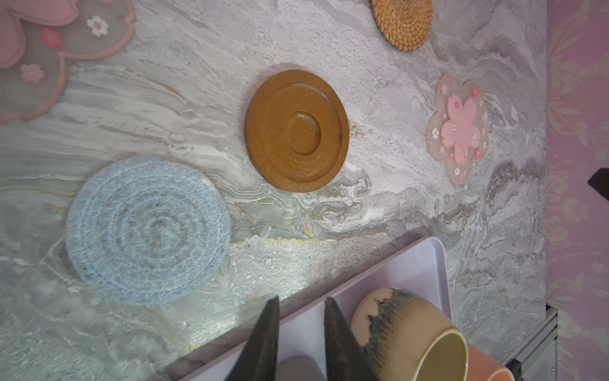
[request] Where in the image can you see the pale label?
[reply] Not visible
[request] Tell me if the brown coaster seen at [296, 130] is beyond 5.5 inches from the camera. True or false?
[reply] True
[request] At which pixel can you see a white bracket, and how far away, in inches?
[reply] Not in this picture
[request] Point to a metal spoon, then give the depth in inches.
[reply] Can't see any metal spoon
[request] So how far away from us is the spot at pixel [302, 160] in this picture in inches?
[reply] 8.4
